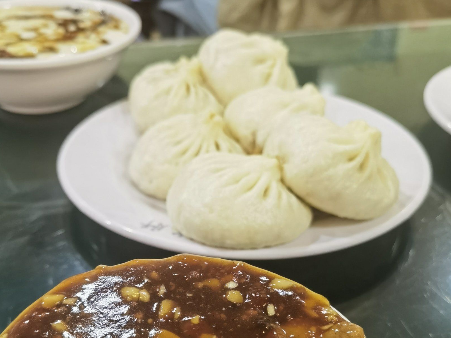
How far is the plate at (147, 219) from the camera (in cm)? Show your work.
Edge pixels: (59, 184), (430, 175)
Actual size: about 21.0 cm
Apparent size = sqrt((430 - 59)^2 + (184 - 175)^2) = 371 px
Focal length: about 600 px
Depth = focal length * actual size / apparent size = 600 * 21.0 / 371 = 34.0 cm
